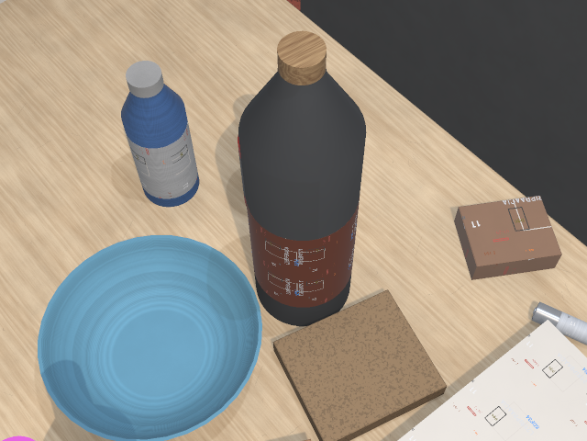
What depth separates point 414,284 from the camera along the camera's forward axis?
2.477 feet

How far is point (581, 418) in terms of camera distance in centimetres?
65.8

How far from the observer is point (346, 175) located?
0.550m

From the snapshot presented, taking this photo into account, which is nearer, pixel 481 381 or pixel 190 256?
pixel 481 381

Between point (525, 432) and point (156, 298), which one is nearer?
point (525, 432)

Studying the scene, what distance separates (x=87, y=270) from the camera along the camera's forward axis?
2.360 ft

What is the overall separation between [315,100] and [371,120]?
0.355 meters

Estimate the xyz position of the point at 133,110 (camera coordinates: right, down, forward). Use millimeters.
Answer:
(-137, -94, 697)

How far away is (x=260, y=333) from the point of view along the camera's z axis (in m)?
0.679

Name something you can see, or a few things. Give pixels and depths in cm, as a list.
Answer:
- box [506, 237]: 74.7 cm

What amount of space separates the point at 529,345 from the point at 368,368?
5.47 inches

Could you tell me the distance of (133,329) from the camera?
73.0cm

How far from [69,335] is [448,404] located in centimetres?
32.9

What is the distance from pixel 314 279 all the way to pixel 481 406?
173 mm

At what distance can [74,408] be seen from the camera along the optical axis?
2.164ft

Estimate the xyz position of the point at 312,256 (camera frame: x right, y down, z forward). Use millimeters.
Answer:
(14, 28, 624)

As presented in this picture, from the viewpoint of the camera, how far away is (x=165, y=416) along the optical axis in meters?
0.679

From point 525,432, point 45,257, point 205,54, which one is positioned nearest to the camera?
point 525,432
